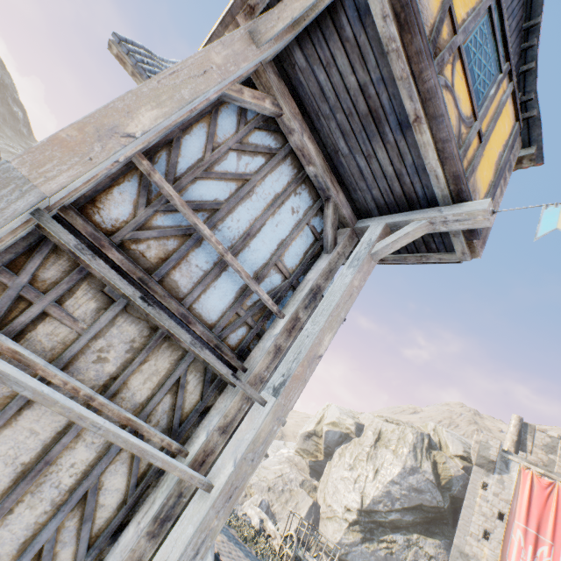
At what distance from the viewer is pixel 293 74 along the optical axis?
345 centimetres

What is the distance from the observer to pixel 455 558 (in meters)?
22.5

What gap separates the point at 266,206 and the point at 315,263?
1.15 metres

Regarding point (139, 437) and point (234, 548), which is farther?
point (234, 548)

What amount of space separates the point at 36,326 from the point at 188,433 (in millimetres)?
1951

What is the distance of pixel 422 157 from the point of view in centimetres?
327

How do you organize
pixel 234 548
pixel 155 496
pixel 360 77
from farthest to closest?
pixel 234 548 → pixel 360 77 → pixel 155 496

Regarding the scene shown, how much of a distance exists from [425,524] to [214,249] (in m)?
35.2

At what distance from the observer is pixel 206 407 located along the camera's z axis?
11.3 feet

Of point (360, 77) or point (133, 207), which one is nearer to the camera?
point (133, 207)

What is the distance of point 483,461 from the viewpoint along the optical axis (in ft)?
83.7

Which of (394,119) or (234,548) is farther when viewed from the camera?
(234,548)

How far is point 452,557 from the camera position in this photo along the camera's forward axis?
74.3 ft

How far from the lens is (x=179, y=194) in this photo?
124 inches

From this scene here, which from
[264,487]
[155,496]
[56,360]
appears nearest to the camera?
[56,360]

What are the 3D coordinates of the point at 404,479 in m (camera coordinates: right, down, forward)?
(12.13, 19.42, 27.44)

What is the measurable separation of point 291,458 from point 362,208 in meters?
41.0

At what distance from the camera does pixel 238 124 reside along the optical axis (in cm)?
359

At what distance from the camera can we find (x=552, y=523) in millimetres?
21484

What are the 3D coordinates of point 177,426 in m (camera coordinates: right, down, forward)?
(-1.17, 1.66, 3.18)

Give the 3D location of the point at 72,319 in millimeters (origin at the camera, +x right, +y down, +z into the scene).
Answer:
(-1898, 356, 2557)

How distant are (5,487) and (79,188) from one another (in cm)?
256

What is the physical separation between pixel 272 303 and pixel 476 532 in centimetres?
3240
